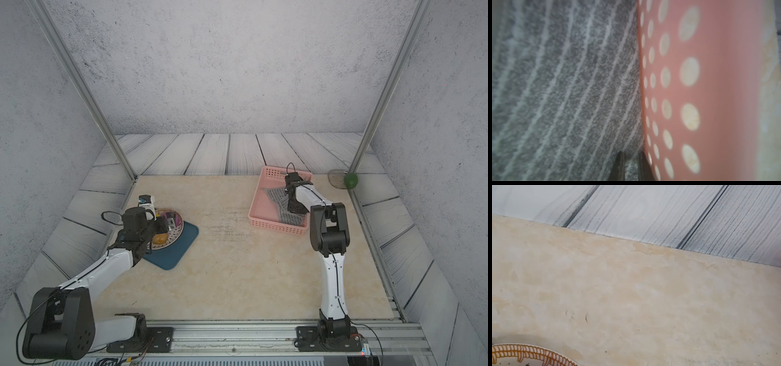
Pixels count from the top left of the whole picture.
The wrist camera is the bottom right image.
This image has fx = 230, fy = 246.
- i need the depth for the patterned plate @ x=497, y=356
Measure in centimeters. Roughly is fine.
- Looks like 19 cm.
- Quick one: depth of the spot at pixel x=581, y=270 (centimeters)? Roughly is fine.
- I'd estimate 36 cm.
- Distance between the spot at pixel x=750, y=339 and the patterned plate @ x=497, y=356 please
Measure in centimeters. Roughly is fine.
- Around 35 cm, point to point.
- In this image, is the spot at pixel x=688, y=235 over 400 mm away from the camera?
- yes
